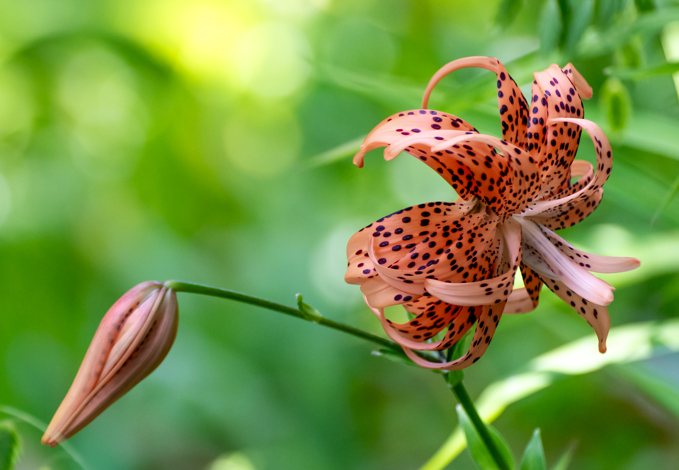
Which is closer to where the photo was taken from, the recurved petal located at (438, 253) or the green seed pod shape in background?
the recurved petal
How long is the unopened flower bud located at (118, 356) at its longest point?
2.8 inches
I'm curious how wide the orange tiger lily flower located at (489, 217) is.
4.2 inches
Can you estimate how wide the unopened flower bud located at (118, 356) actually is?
0.9 inches
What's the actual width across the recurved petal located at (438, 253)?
1.0 inches
